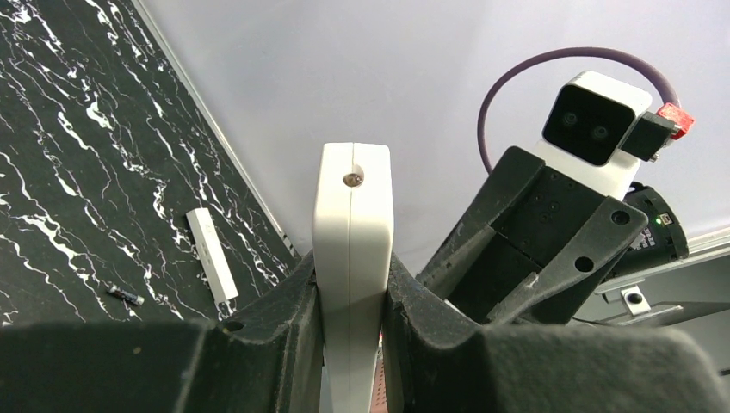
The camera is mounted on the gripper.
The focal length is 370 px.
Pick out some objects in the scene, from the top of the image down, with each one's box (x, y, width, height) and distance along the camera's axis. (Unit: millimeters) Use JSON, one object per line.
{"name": "white rectangular bar", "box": [312, 143, 81, 270], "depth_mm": 89}
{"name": "small black cylinder", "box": [107, 285, 37, 21], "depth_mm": 432}

